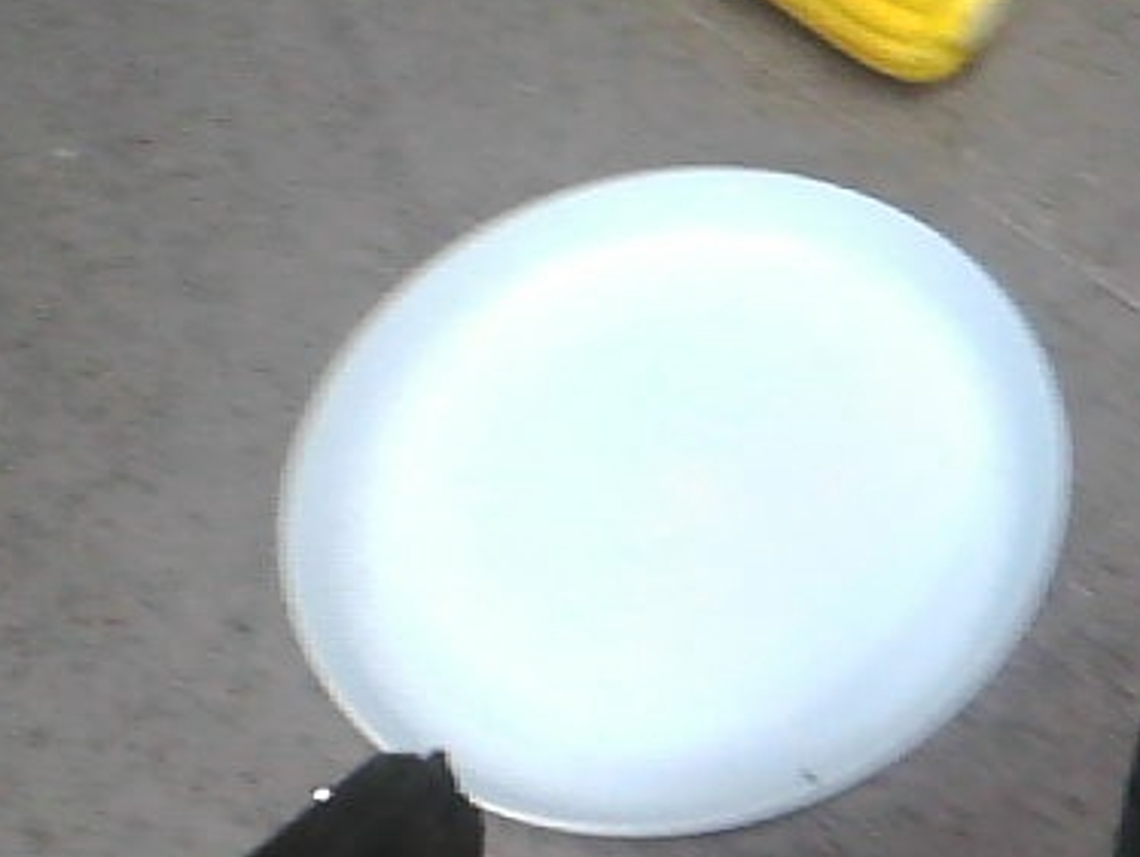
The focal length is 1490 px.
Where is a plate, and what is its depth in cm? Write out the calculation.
Pixel: (675, 501)
Edge pixels: (281, 501), (1065, 501)
Span in the image = 1065 - 281 = 784 px
Real span ~ 18.4 cm
Distance = focal length * real span / span in the image = 1490 * 18.4 / 784 = 35.0 cm
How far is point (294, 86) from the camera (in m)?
0.45
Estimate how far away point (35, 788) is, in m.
0.34
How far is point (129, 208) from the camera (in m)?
0.43
